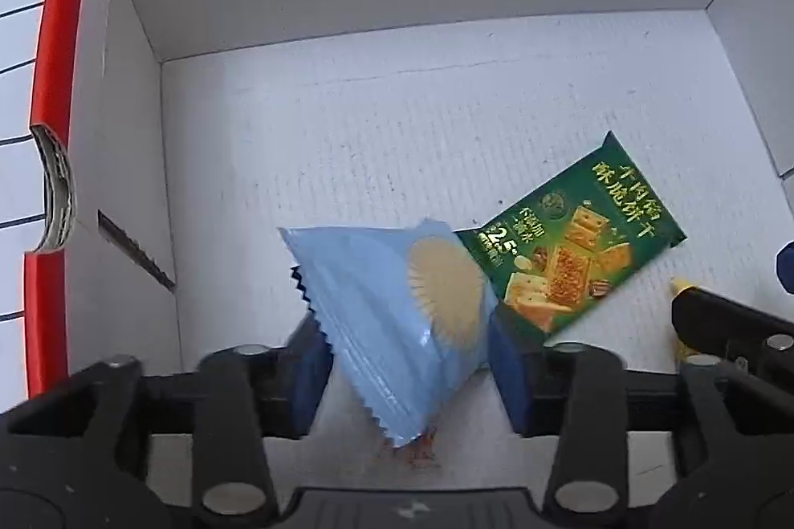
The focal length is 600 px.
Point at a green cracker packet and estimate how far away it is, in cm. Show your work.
Location: (588, 227)
Edge pixels: (538, 187), (609, 292)
Span in pixels = √((609 − 538)² + (292 − 187)²) = 127 px
Actual span ≈ 4.8 cm
Distance from the camera = focal length × actual span / span in pixels = 600 × 4.8 / 127 = 22.7 cm
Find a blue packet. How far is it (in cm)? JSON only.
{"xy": [392, 300], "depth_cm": 13.6}
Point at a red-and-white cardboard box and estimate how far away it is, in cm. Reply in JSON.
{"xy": [375, 18], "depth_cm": 25.0}
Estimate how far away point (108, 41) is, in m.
0.164
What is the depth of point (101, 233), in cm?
13.4
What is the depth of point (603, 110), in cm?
25.7
